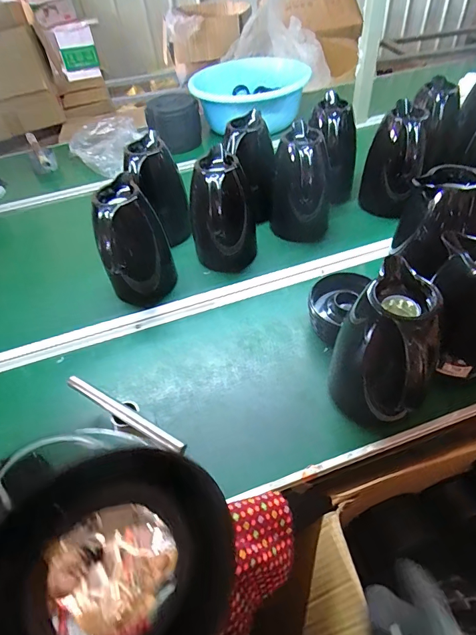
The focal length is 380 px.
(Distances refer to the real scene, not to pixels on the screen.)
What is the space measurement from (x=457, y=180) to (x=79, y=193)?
88.0 cm

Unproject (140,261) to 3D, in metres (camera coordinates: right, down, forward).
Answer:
(-0.195, -0.111, 0.749)

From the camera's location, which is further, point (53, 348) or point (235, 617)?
point (53, 348)

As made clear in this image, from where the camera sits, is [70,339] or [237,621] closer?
[237,621]

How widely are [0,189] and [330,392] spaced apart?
3.416ft

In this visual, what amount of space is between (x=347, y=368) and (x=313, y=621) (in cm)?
32.1

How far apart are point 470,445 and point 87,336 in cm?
62.6

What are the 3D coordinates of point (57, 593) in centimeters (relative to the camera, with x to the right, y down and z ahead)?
(-8.9, 13.6, 18.5)

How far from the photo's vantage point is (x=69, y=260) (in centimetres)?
97.6

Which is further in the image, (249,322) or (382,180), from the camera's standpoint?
(382,180)

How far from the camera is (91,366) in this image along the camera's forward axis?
64.1cm

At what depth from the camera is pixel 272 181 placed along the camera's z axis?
2.546 feet

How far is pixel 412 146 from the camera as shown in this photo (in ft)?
2.412

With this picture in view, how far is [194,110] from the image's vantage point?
111.7 cm

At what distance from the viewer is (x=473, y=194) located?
560mm

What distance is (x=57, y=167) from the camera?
1.055 m

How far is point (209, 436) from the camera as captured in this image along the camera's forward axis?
1.794 ft

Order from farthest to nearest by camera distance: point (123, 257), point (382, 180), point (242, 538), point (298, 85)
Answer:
point (298, 85), point (382, 180), point (123, 257), point (242, 538)

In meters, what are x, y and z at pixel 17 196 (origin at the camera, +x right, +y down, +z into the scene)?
(-0.593, -0.326, 1.009)

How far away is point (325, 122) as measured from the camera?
0.806 m

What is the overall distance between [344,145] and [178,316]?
0.549 meters

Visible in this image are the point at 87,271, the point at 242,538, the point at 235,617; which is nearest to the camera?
the point at 235,617

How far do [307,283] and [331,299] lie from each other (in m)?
0.105
